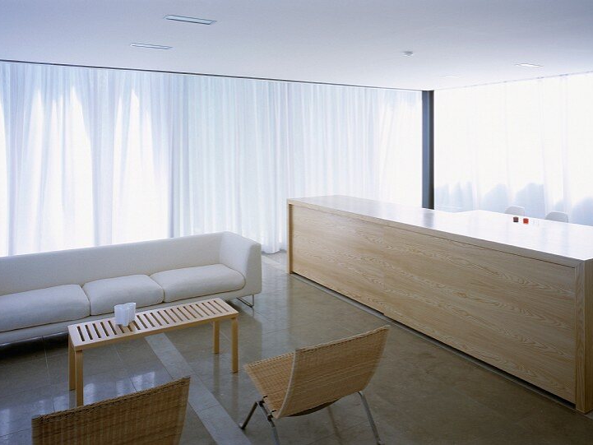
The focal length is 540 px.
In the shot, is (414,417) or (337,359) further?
(414,417)

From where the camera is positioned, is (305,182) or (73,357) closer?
(73,357)

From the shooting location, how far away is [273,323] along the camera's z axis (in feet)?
16.0

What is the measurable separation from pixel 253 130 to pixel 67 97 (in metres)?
2.50

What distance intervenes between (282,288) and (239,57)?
8.18 feet

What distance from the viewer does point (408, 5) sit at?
334 centimetres

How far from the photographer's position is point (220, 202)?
7.45 metres

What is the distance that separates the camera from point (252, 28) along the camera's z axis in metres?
4.00

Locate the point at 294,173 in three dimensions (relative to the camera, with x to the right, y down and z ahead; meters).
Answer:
(-0.04, -0.74, 8.13)

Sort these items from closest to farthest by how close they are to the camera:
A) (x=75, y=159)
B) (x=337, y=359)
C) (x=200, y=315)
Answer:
(x=337, y=359), (x=200, y=315), (x=75, y=159)

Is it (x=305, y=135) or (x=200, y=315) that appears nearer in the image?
(x=200, y=315)

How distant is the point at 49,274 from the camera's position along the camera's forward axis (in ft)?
15.7

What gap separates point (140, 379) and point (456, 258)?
2429 mm

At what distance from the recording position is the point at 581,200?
270 inches

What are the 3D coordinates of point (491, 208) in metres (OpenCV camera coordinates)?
(2.96, -0.21, 8.19)

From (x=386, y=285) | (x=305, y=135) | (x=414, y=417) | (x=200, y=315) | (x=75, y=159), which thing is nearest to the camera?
(x=414, y=417)

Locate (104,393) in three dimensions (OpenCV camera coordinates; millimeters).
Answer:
(-1253, 1119, 3536)

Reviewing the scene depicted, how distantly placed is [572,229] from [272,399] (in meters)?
2.86

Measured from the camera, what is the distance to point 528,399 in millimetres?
3404

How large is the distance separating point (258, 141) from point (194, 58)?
2.37 m

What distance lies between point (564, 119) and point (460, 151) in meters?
1.95

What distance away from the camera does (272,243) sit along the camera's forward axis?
7.94 meters

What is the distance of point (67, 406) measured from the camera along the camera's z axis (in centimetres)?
337
